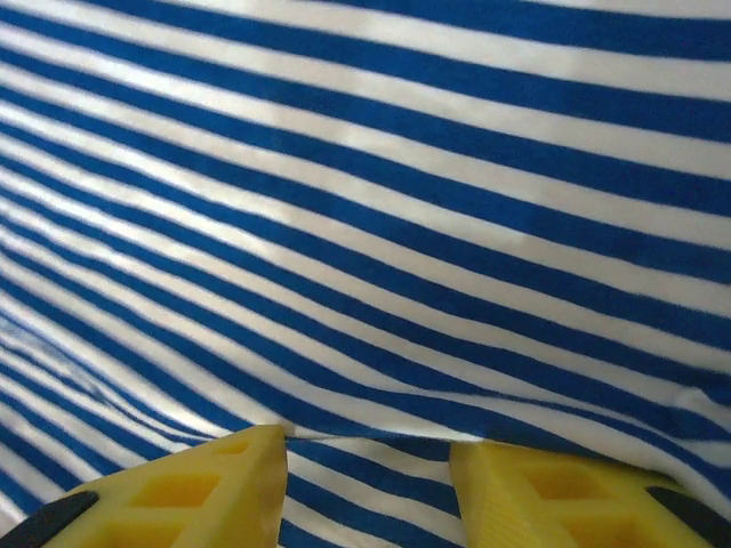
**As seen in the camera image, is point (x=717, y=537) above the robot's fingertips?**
no

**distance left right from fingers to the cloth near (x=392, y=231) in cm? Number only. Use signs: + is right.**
0.4

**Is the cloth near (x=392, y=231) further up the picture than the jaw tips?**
yes

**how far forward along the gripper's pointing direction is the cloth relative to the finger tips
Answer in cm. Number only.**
1.2

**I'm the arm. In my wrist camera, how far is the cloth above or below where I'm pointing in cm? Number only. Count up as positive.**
4.3

